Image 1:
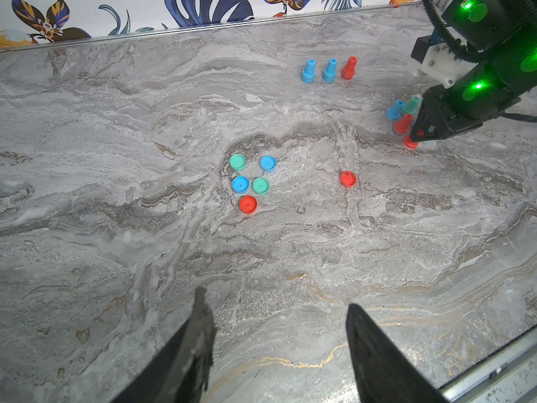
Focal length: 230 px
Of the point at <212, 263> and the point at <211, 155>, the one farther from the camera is the point at <211, 155>.
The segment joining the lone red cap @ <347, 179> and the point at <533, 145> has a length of 40.7 cm.
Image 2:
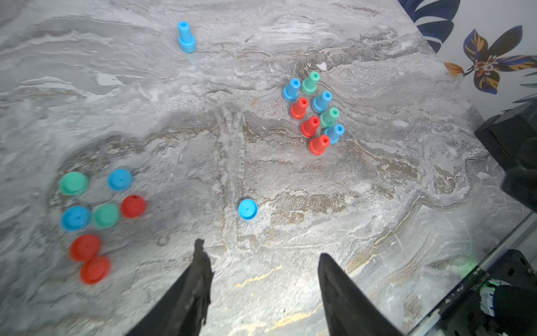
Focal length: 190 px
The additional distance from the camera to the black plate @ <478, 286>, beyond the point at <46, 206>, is 6.4 cm.
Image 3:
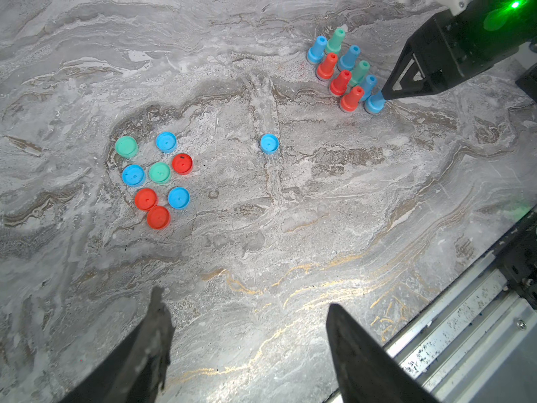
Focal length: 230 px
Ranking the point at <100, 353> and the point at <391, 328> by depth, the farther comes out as the point at <391, 328>.
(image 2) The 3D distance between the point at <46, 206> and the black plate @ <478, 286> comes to 59.9 cm.
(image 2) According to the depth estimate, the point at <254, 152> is 28.4 cm from the camera.
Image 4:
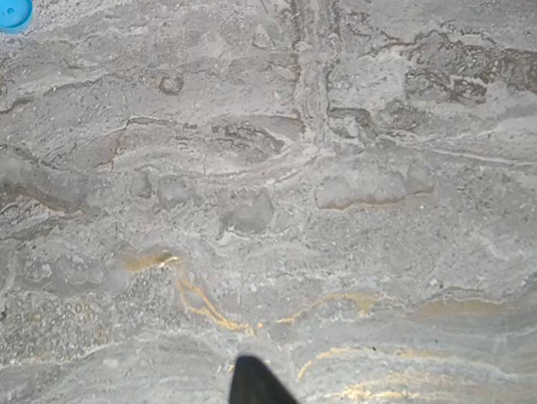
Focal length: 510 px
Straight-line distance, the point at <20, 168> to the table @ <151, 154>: 7.1 cm.
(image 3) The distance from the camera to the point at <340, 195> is 32.3 cm.
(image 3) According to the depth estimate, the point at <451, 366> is 29.6 cm from the camera.
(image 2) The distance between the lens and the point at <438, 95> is 38.4 cm.
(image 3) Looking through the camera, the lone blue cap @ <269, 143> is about 32.0 cm away.
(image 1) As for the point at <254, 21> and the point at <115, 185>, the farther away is the point at <254, 21>.
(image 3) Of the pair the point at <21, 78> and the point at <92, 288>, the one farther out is the point at <21, 78>.
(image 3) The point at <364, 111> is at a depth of 36.8 cm.
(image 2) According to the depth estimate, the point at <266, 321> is 23.1 cm from the camera.
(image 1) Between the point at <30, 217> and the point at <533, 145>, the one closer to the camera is the point at <30, 217>.
